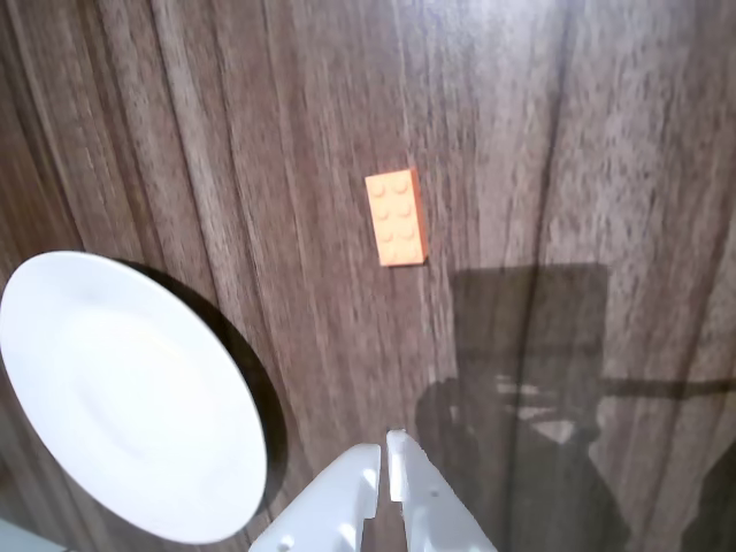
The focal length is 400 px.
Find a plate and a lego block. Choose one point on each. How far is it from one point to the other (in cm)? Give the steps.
Plate: at (128, 392), depth ≈ 25.8 cm
Lego block: at (397, 217), depth ≈ 15.1 cm
Difference across the image ≈ 18.1 cm
Depth difference = 25.8 - 15.1 = 10.7 cm
Straight-line distance = sqrt(difference across the image^2 + depth difference^2) = sqrt(18.1^2 + 10.7^2) = 21.0 cm
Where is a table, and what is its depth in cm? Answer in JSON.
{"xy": [644, 173], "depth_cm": 12.7}
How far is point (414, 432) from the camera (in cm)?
19.1
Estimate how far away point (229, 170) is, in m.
0.18
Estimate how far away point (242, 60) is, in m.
0.17
